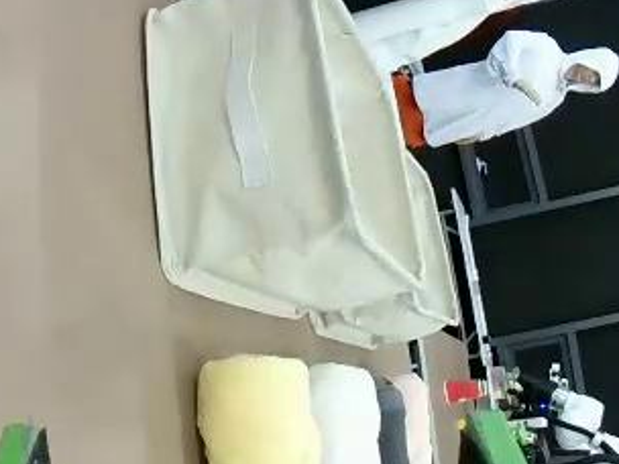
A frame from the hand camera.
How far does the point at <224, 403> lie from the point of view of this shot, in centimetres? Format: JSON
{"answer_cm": 46.8}
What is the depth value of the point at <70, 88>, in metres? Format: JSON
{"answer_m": 0.421}
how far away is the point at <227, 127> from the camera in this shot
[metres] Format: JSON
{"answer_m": 0.495}
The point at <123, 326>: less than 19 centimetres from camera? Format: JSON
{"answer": false}
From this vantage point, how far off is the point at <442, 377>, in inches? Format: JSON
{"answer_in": 91.2}
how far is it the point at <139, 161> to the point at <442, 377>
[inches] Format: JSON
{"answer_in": 77.7}
